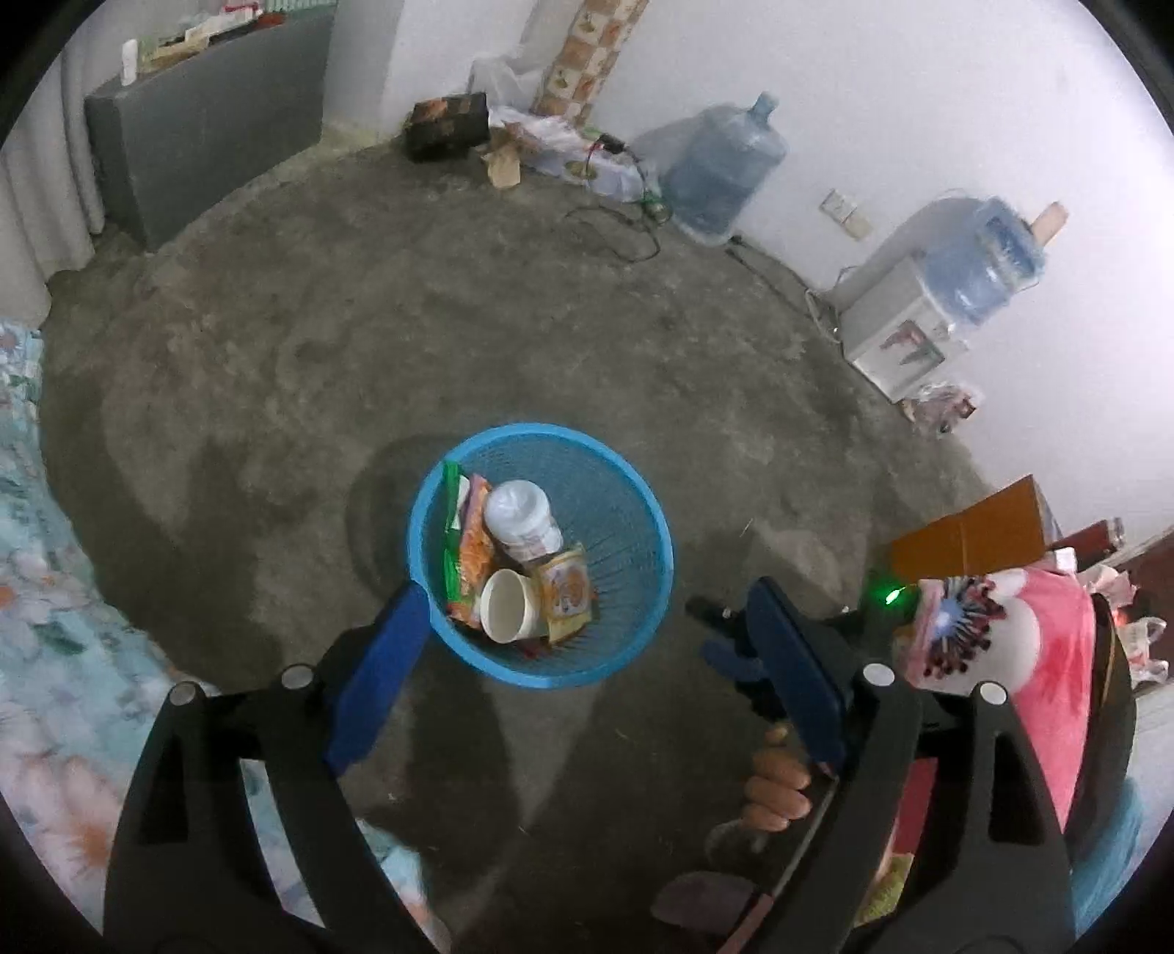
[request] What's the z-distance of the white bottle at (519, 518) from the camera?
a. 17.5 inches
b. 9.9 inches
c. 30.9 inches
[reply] a
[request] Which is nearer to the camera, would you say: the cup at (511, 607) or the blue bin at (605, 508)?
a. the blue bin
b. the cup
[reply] b
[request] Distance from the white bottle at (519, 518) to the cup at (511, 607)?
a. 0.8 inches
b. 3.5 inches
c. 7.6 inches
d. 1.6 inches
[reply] b
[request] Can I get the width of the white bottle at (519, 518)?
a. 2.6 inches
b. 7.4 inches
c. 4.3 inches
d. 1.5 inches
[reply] a
